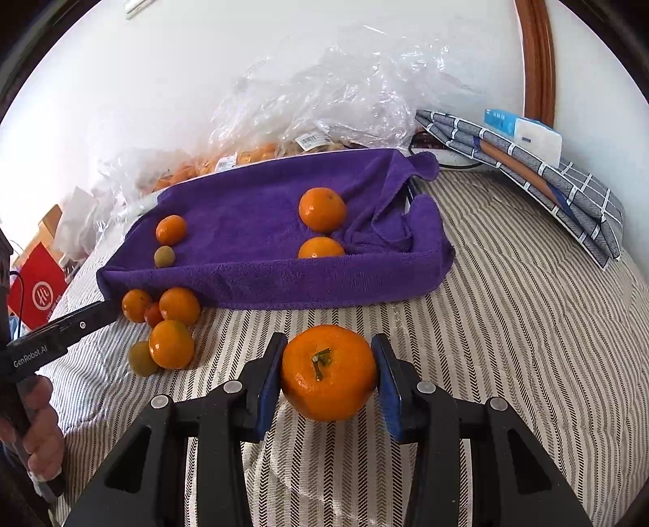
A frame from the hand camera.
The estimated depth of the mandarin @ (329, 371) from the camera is 8.8 centimetres.
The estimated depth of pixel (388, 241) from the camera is 18.6 centimetres.
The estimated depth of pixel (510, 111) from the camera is 33.9 centimetres.
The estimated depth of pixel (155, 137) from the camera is 40.9 centimetres.
